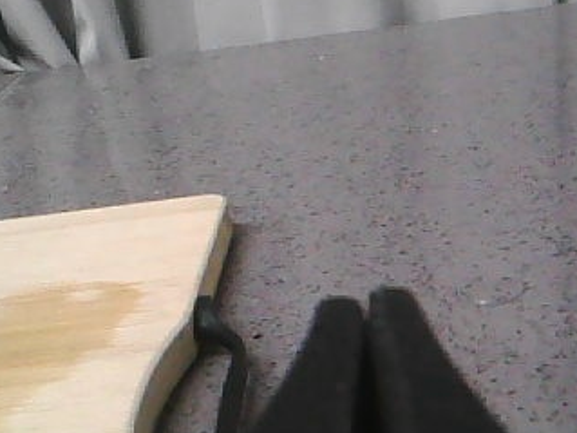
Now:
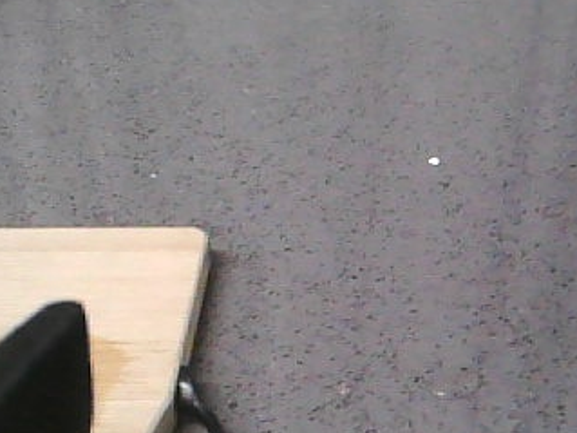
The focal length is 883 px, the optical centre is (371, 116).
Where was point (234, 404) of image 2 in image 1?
[259, 335]
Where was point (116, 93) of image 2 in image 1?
[140, 127]
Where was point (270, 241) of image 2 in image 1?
[295, 210]
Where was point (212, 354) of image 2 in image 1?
[236, 299]
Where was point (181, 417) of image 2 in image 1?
[202, 346]
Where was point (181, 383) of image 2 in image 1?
[200, 311]
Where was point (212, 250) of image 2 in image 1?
[235, 220]
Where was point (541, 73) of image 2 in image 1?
[566, 60]
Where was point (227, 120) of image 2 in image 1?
[249, 131]
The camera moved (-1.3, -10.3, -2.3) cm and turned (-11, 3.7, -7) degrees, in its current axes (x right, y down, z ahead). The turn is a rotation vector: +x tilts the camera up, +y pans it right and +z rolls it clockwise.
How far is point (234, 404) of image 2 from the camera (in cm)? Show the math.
Same point in image 1: (259, 335)
Lens distortion: small
Without the rotation = (259, 335) rotated by (11, -3.7, 7) degrees = (189, 145)
Parallax in y = 145 - 404 = -259 px
Pixels from centre = 145 - 116 = 29 px
Depth = (focal length * move down - pixels from centre * move ahead) / parallax = (883 * (-10.3) - 29 * (-2.3)) / (-259) = (-9094.9 - (-66.7)) / (-259) = -9028.2 / (-259) = 34.9 cm
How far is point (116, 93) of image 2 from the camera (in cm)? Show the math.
Same point in image 1: (140, 127)
Lens distortion: small
Without the rotation = (140, 127) rotated by (11, -3.7, 7) degrees = (84, -79)
Parallax in y = -79 - 93 = -172 px
Pixels from centre = -79 - 116 = -195 px
Depth = (focal length * move down - pixels from centre * move ahead) / parallax = (883 * (-10.3) - (-195) * (-2.3)) / (-172) = (-9094.9 - 448.5) / (-172) = -9543.4 / (-172) = 55.5 cm
